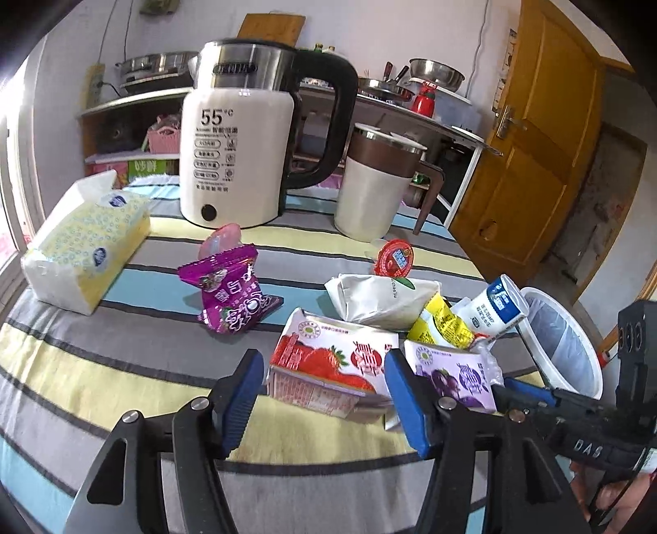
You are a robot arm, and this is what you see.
The distance from the camera to the white kettle at (x=238, y=152) is 21.9 cm.
Depth-wise, of the brown-topped jug at (x=378, y=189) and the purple snack bag at (x=230, y=292), the nearer is the purple snack bag.
The distance between the camera and the purple grape carton at (x=456, y=378) comes out to 14.2 cm.
Point (x=507, y=164) appears at a camera distance of 87.9 cm.
When the white pouch at (x=378, y=300) and point (x=302, y=357) are compared by camera distance, the farther is the white pouch at (x=378, y=300).
Of point (x=443, y=198) and the red strawberry milk carton at (x=329, y=366), the lower depth value goes to the red strawberry milk carton at (x=329, y=366).
Seen from the camera, point (x=267, y=487) lies at a depth of 10.2 cm.
